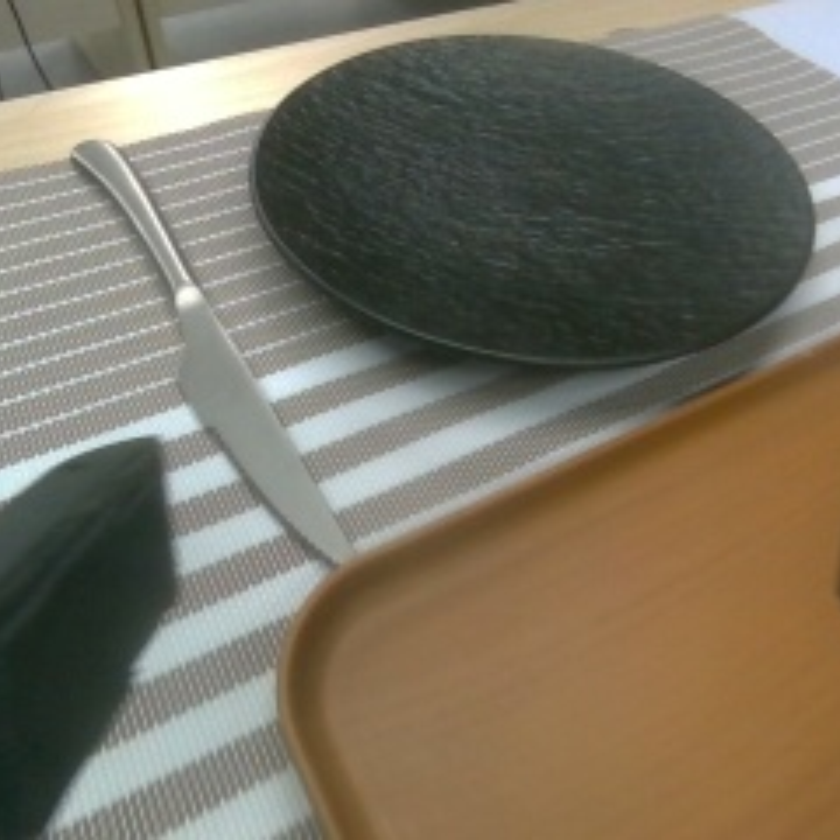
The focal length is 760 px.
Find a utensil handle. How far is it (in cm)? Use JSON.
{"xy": [103, 162], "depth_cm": 30.1}
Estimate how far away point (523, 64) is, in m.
0.342
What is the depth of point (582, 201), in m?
0.295
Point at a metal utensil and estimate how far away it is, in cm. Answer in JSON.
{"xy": [215, 379], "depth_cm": 23.9}
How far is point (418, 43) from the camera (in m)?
0.338
